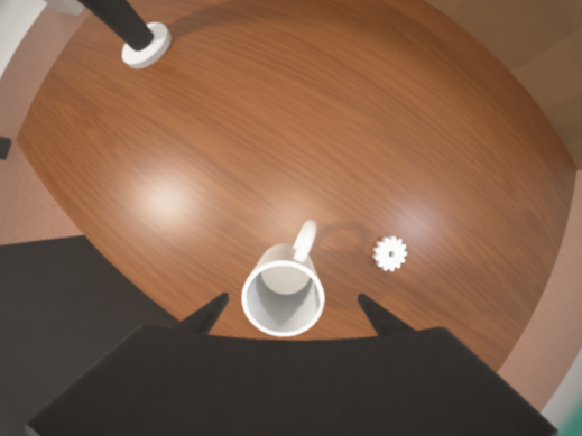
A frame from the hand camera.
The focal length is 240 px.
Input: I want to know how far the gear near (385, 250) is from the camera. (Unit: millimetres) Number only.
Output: 291
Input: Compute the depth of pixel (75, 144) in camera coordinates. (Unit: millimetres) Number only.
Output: 299
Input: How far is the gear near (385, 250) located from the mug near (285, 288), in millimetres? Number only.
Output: 135
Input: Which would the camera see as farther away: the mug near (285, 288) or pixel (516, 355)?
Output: pixel (516, 355)
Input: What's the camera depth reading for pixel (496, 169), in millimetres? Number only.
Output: 299
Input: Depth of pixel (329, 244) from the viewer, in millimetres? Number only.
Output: 303
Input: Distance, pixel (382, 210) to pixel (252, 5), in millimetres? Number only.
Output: 387
